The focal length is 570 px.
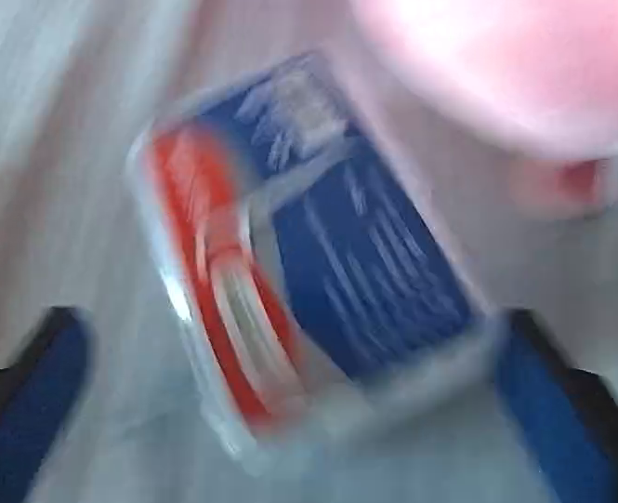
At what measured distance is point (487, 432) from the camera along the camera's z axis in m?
0.100

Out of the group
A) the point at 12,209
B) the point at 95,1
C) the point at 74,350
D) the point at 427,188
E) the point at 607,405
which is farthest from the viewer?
the point at 95,1

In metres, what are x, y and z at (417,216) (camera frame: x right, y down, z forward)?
(0.017, -0.005, 0.086)

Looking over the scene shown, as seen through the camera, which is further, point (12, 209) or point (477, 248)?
point (12, 209)

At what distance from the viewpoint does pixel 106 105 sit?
152mm

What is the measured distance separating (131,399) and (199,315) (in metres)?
0.046

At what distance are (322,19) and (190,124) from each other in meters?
0.073

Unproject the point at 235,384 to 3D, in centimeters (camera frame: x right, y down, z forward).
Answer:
(-1.0, 1.9, 8.0)

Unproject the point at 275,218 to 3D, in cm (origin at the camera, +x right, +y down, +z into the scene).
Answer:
(-0.5, -0.5, 8.7)

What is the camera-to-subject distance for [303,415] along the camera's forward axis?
0.260ft

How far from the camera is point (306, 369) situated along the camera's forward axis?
81 mm

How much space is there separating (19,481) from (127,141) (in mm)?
95

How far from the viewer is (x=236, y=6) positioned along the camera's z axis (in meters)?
0.158

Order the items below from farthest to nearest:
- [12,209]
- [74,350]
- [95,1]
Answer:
1. [95,1]
2. [12,209]
3. [74,350]

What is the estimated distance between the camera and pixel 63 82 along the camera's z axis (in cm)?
16.1

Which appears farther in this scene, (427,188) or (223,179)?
(427,188)

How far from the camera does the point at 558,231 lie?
11.2 centimetres

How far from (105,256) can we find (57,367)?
45 millimetres

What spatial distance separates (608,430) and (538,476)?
30 millimetres

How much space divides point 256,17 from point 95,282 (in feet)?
0.284

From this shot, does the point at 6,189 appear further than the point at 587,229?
Yes

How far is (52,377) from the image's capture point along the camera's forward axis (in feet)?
0.296

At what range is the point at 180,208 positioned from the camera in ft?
0.292
